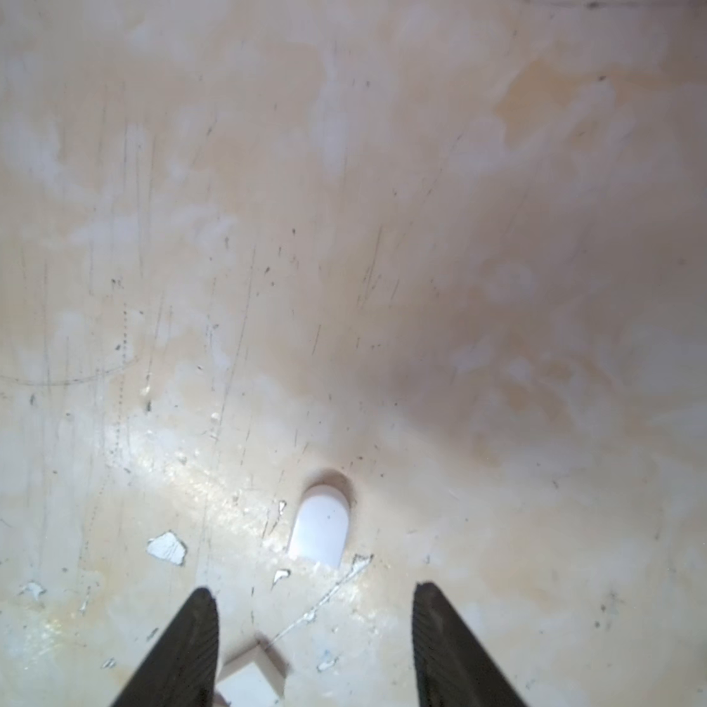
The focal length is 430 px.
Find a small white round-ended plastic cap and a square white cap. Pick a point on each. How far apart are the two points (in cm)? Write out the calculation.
Small white round-ended plastic cap: pixel (321, 525), depth ≈ 13.3 cm
Square white cap: pixel (248, 686), depth ≈ 14.4 cm
Offset across the image ≈ 6.0 cm
Depth offset = 14.4 − 13.3 = 1.1 cm
Distance = √(offset across the image² + depth offset²) = √(6.0² + 1.1²) = 6.1 cm
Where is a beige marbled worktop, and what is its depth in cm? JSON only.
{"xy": [575, 265], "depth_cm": 11.6}
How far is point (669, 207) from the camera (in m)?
0.111
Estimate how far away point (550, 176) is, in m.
0.113
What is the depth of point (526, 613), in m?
0.135
